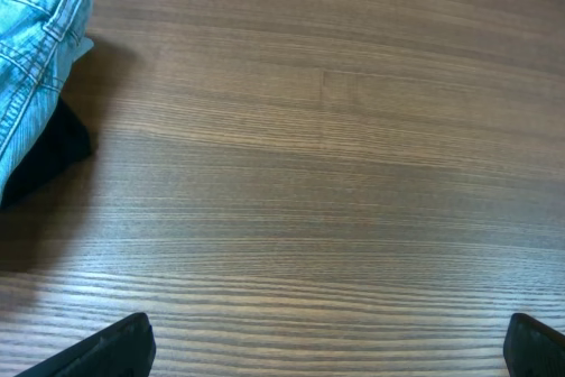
Prompt: how far do I still have to push forward to be even with the jeans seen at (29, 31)
[A] 21.1cm
[B] 9.6cm
Response: [A]

Prompt: how do i move the hand so it points straight at the jeans, left/right and up/down
[A] 21.5cm to the left, then 6.9cm down
[B] 21.5cm to the left, then 6.9cm up
[C] 21.5cm to the right, then 6.9cm down
[D] 21.5cm to the right, then 6.9cm up
Response: [B]

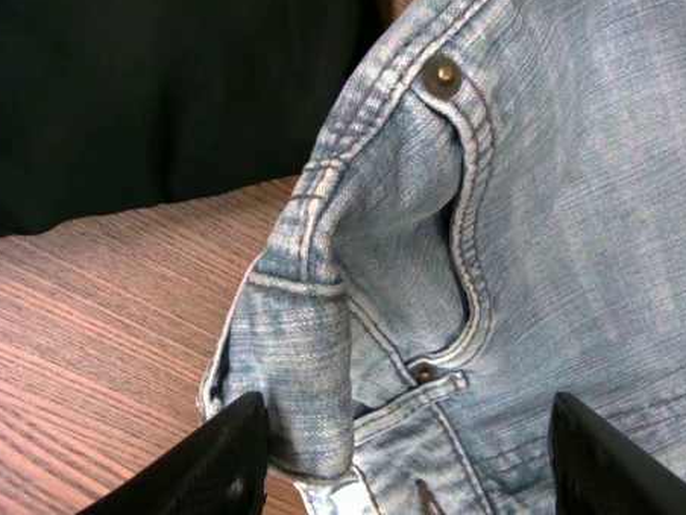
Prompt: how far do I still have to push forward to be even with the jeans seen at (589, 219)
[A] 6.1cm
[B] 8.9cm
Response: [B]

Prompt: how do i move the hand so it points straight at the jeans, left/right and up/down
[A] 6.2cm to the left, then 0.3cm up
[B] 6.2cm to the right, then 0.3cm up
Response: [B]

